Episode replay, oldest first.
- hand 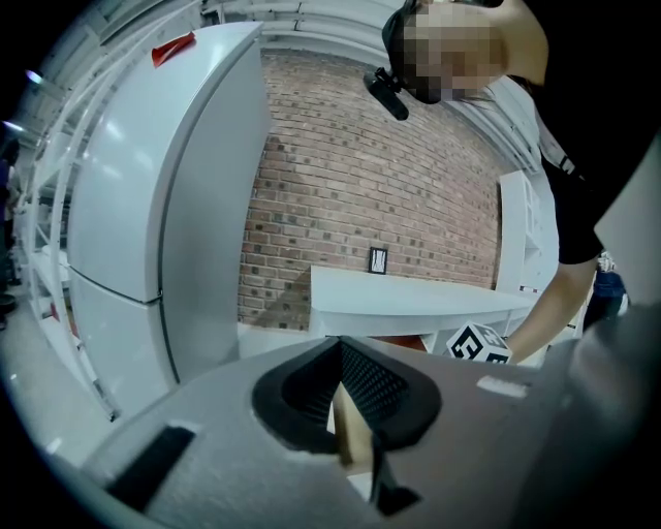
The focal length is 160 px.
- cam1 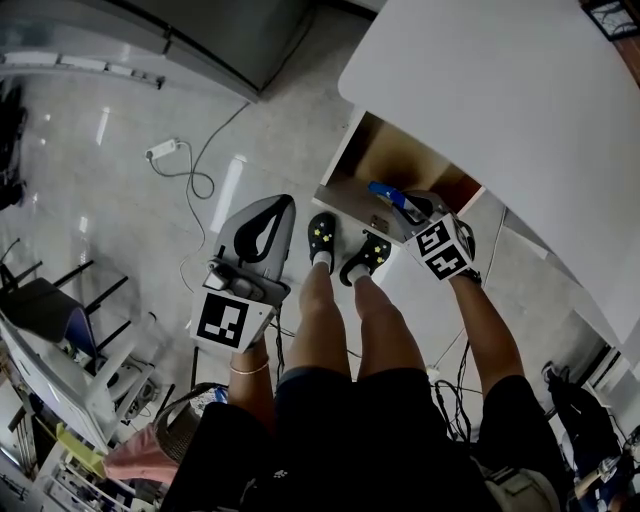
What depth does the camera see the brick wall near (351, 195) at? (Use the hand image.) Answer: Estimated at 855 millimeters.
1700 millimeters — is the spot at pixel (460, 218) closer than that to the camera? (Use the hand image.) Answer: Yep
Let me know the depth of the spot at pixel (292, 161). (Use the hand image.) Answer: It's about 774 millimeters away.
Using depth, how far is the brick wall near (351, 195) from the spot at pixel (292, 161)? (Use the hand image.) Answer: It's about 390 millimeters.
